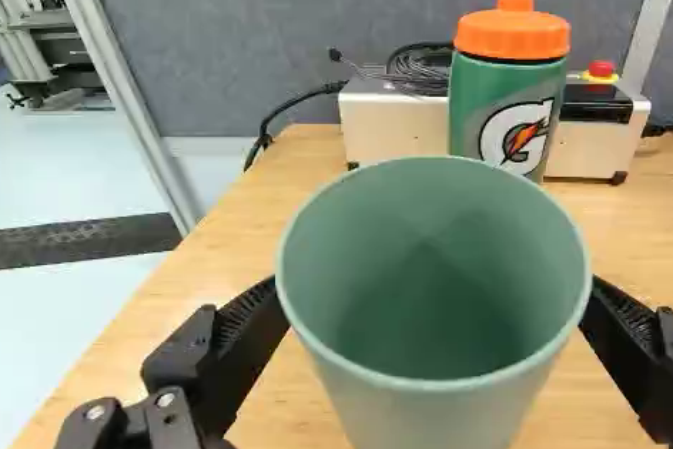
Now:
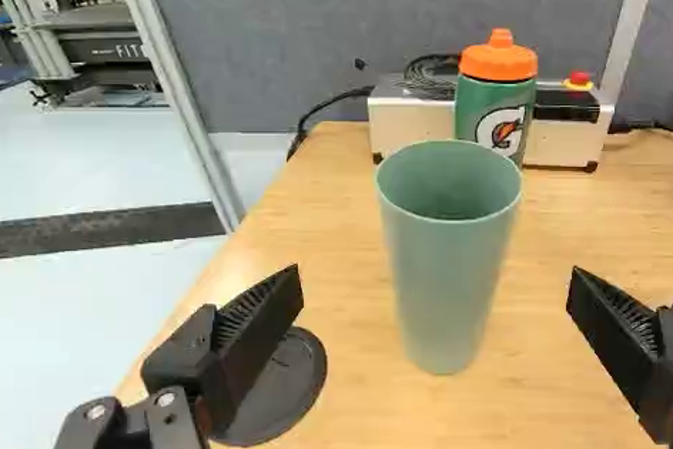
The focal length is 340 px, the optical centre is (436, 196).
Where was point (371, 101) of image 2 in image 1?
[342, 98]
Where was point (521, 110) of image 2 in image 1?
[546, 106]
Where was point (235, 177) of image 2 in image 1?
[197, 188]
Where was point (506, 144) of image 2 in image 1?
[524, 156]
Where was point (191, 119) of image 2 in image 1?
[140, 121]
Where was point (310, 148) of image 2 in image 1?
[274, 156]
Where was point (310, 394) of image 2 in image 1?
out of view
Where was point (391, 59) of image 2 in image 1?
[372, 48]
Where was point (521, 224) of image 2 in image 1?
hidden
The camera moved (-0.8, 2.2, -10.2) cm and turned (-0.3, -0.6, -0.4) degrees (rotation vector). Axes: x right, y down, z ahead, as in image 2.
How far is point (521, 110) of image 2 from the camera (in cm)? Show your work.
Same point in image 1: (546, 106)
Lens distortion: small
Corrected for the turn = (546, 106) rotated by (0.3, 0.6, 0.4) degrees = (551, 105)
Parallax in x = 551 - 521 = 30 px
Pixels from centre = 551 - 436 = 115 px
Depth = (focal length * move right - pixels from centre * move ahead) / parallax = (340 * (-0.8) - 115 * (-10.2)) / 30 = (-272 - (-1173)) / 30 = 901 / 30 = 30.0 cm
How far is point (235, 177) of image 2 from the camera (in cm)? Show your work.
Same point in image 1: (197, 188)
Lens distortion: small
Corrected for the turn = (197, 188) rotated by (0.3, 0.6, 0.4) degrees = (202, 185)
Parallax in x = 202 - 235 = -33 px
Pixels from centre = 202 - 436 = -234 px
Depth = (focal length * move right - pixels from centre * move ahead) / parallax = (340 * (-0.8) - (-234) * (-10.2)) / (-33) = (-272 - 2386.8) / (-33) = -2658.8 / (-33) = 80.6 cm
